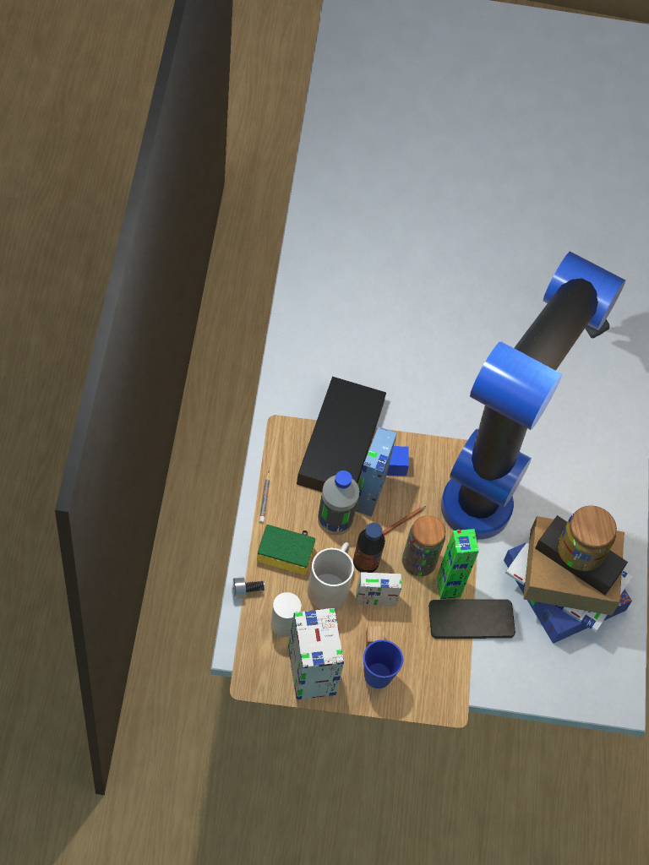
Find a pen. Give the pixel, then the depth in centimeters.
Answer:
(403, 520), 290.9 centimeters

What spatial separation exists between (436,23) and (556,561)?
1437 millimetres

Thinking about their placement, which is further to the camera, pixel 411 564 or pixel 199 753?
pixel 199 753

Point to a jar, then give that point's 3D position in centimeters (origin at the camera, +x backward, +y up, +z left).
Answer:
(423, 546), at (-275.4, -20.3, -17.7)

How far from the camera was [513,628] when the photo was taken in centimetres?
281.5

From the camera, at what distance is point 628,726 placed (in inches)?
108.26

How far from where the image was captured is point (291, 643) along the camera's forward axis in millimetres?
2706

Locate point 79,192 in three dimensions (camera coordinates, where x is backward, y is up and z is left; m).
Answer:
(-4.279, 0.666, 0.680)

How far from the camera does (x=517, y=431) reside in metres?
2.565

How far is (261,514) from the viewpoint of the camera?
2888 millimetres

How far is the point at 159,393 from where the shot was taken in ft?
10.971

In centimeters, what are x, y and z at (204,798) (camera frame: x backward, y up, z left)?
(-345.8, -82.0, 27.0)

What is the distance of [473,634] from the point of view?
280.3 centimetres

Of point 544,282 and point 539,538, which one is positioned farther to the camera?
point 544,282

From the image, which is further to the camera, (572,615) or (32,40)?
(32,40)

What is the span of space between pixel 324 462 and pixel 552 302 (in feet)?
1.785

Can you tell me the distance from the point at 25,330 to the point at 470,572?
173.3 centimetres

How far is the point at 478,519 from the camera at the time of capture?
9.490 ft

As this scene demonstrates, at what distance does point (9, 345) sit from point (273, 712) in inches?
47.28
